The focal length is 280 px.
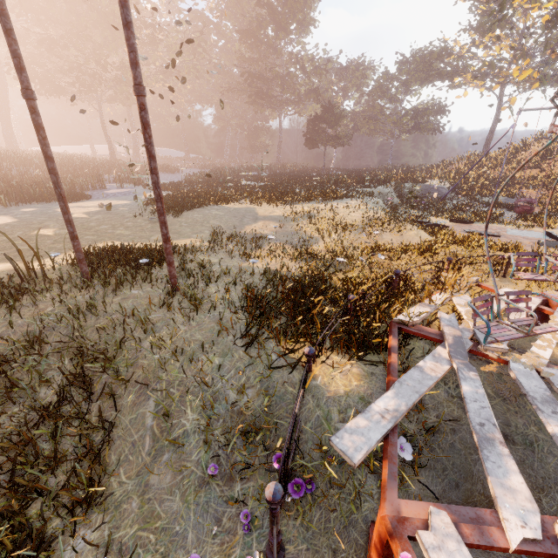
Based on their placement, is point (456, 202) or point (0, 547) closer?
point (0, 547)

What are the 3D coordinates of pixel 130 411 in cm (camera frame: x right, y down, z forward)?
(-219, 195, 410)

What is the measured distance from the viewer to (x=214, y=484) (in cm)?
351

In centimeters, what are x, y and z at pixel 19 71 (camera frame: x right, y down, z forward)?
(-446, -356, 480)

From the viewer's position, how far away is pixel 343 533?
3121mm

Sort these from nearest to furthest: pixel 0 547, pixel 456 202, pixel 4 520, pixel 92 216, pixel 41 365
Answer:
pixel 0 547, pixel 4 520, pixel 41 365, pixel 92 216, pixel 456 202

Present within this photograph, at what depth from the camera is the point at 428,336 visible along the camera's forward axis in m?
4.60

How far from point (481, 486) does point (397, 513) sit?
1866mm

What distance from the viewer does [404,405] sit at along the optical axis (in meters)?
3.26

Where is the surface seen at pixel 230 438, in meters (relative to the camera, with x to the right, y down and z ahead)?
(-0.64, 2.13, 3.71)

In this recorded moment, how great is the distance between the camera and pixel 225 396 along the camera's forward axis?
13.5 feet

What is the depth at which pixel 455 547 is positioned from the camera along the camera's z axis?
2.09m

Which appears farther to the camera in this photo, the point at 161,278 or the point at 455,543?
the point at 161,278

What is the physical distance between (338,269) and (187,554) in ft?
21.4

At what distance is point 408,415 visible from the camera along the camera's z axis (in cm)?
397

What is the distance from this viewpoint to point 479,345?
4.27 m

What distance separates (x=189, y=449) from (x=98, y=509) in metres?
1.18

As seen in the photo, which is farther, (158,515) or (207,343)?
(207,343)

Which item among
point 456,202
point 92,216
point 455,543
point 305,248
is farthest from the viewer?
point 456,202

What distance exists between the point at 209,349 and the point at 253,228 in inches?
317

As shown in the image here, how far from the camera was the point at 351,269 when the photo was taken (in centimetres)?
866

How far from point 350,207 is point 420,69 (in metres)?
45.9

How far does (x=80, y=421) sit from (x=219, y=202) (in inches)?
573
